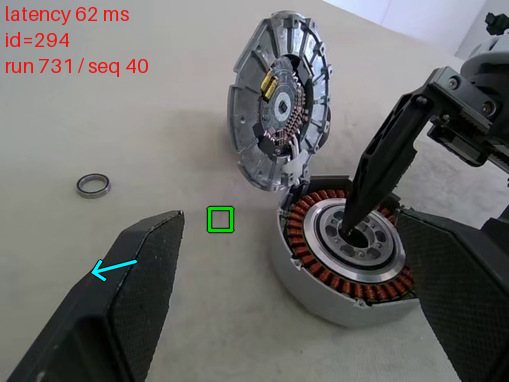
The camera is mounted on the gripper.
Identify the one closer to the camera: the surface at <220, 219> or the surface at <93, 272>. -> The surface at <93, 272>
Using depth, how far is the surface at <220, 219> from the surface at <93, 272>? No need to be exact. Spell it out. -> Four inches
